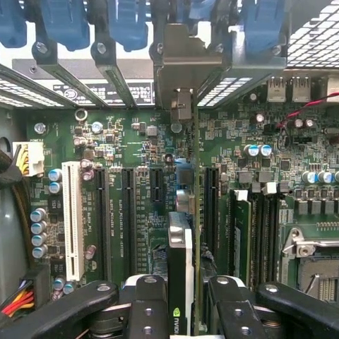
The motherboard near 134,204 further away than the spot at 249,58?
yes
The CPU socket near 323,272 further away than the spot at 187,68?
yes
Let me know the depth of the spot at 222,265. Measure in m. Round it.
0.22 meters
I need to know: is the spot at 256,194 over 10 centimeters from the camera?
yes
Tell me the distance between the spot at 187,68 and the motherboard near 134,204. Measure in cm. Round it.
13 centimeters
